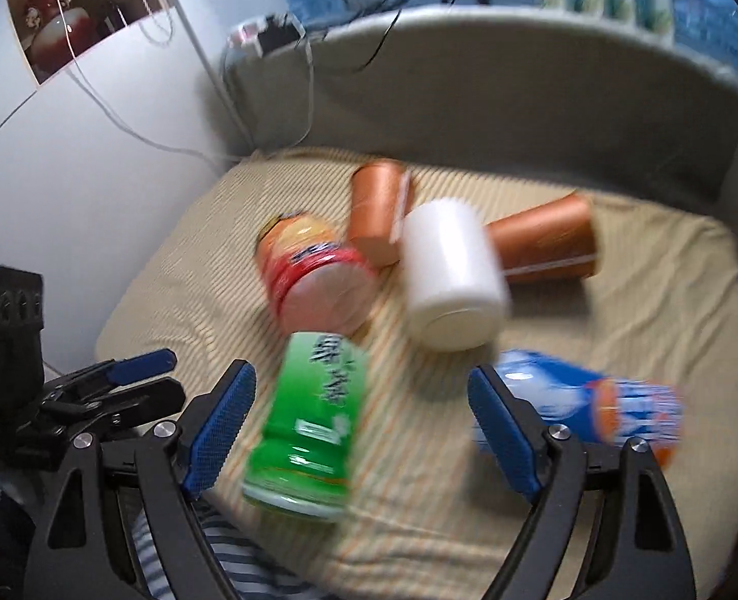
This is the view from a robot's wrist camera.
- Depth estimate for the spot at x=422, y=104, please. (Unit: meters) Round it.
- Looks like 0.35 m.
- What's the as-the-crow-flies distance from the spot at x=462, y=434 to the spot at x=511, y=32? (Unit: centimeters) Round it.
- approx 39 cm
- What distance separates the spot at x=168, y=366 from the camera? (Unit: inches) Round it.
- 8 in or so.
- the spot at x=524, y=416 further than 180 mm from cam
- no
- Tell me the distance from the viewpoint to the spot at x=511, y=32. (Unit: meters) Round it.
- 0.22 m or so.
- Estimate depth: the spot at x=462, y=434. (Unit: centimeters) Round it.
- It's about 19 cm away.
